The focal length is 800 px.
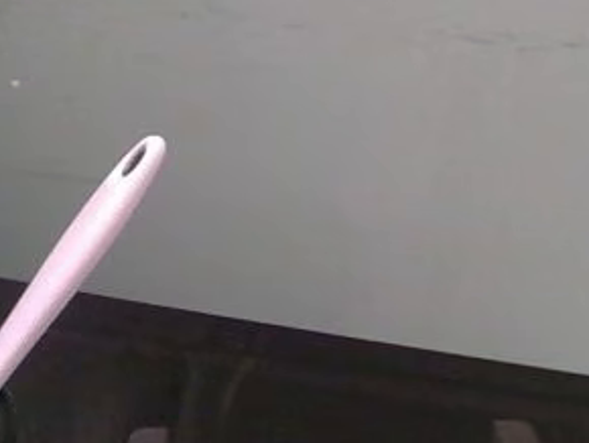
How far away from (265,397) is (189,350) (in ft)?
0.176

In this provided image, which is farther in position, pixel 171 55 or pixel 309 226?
pixel 309 226

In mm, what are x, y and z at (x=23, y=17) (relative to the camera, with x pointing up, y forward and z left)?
(194, 738, 257)

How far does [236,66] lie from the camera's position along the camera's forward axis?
735mm

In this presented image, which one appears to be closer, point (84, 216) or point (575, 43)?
point (84, 216)

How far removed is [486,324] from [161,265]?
332 millimetres

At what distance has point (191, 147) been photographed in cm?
77.0

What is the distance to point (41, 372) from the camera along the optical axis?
412 millimetres

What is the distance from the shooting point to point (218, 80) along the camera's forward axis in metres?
0.742

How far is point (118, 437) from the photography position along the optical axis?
0.380 meters

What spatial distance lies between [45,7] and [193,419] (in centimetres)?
48.6

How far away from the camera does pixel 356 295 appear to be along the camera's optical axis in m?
0.813

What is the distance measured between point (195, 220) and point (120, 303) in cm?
33.1

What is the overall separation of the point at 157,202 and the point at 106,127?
89mm

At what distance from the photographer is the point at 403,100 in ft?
2.405

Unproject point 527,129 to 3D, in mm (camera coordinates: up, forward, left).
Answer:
(85, 732, -212)

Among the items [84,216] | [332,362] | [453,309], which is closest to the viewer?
[84,216]

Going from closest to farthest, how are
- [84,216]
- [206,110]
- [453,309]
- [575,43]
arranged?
1. [84,216]
2. [575,43]
3. [206,110]
4. [453,309]

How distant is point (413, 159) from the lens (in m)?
0.754

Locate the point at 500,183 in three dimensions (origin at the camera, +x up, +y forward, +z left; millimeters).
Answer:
(36, 755, -193)

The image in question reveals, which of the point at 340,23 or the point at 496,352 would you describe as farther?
the point at 496,352

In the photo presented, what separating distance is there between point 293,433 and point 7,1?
53.3 cm

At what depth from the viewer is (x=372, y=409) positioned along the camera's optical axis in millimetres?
417
